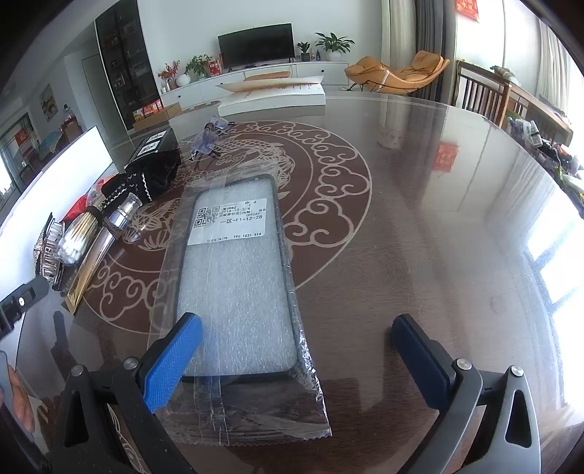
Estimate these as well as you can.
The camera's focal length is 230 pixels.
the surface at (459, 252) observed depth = 5.4in
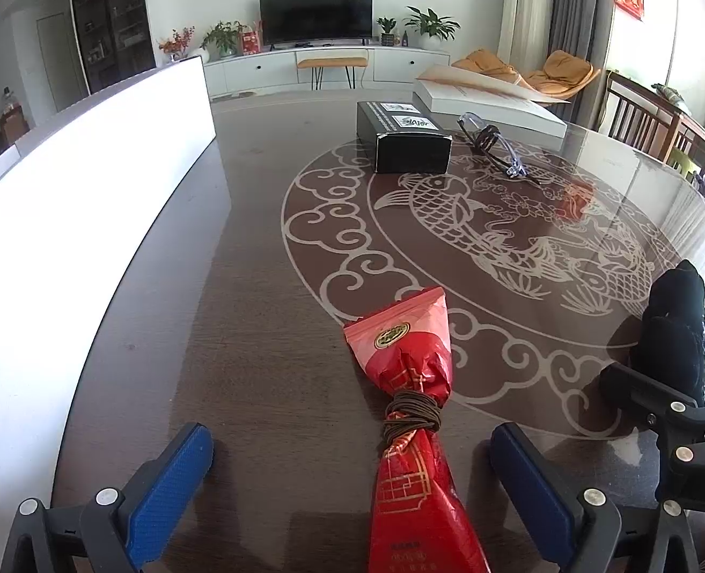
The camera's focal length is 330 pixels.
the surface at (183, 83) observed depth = 9.1in
